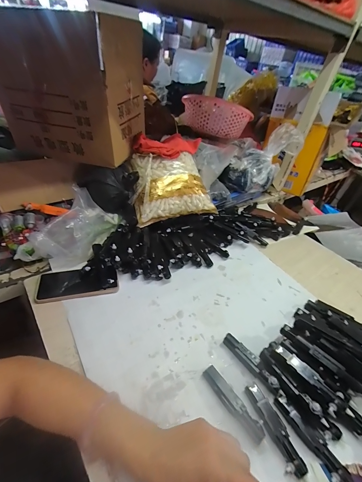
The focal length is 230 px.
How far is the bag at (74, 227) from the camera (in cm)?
57.5
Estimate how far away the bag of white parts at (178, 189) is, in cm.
65.3
